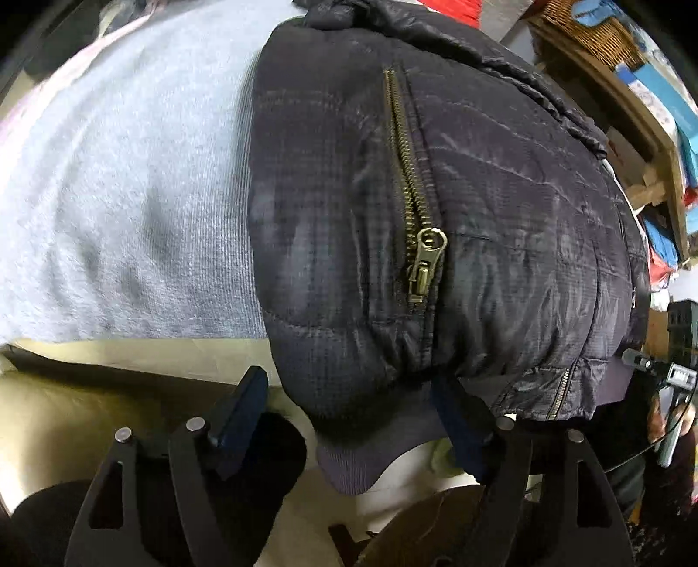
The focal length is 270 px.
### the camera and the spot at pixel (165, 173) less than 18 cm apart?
Yes.

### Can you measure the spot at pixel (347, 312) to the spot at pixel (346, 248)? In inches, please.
About 0.9 in.

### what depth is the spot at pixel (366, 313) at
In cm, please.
About 9.7 cm.

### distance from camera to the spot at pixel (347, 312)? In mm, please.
About 95 mm.

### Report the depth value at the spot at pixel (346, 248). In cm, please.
About 9.2 cm.

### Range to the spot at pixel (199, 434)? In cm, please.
About 6.1 cm.

